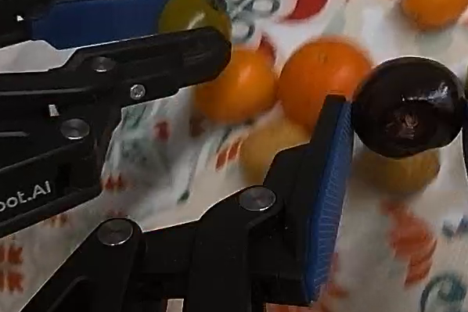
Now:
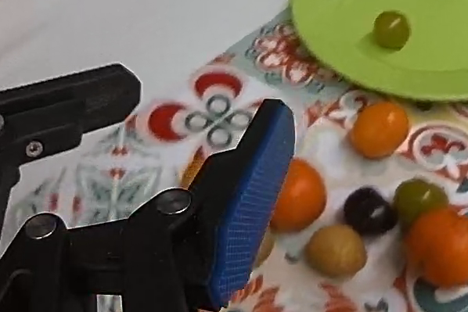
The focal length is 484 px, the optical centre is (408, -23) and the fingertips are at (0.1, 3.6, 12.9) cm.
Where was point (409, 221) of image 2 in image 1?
out of view
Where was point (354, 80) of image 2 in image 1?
out of view
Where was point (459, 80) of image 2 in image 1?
out of view
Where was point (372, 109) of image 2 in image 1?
out of view
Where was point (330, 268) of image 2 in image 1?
[392, 182]
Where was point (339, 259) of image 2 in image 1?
[403, 169]
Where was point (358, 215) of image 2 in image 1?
[420, 106]
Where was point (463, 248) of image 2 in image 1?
out of view
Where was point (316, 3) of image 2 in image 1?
out of view
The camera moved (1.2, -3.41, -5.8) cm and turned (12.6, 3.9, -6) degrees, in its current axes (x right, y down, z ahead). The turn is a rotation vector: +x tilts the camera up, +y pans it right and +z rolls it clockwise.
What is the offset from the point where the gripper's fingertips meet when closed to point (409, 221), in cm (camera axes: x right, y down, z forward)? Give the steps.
In image 1: out of view, so can't triangulate
Depth ~ 22.4 cm
Right of the camera ~ 0.1 cm
Down from the camera ~ 12.4 cm
Offset = (right, down, depth) - fingertips = (0.1, 12.4, 22.4) - (0.1, 3.6, 12.9) = (0.0, 8.8, 9.5) cm
Between the fingers? no
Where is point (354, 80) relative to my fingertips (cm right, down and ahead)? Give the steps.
In image 1: out of view, so can't triangulate
Depth ~ 30.4 cm
Right of the camera = (x - centre x) * depth / focal length = (354 - 408) * 30.4 / 484 = -3.4 cm
Down from the camera = (y - centre y) * depth / focal length = (80 - (-23)) * 30.4 / 484 = 6.5 cm
Offset = (right, down, depth) - fingertips = (-3.4, 6.5, 30.4) - (0.1, 3.6, 12.9) = (-3.5, 2.9, 17.5) cm
Between the fingers? no
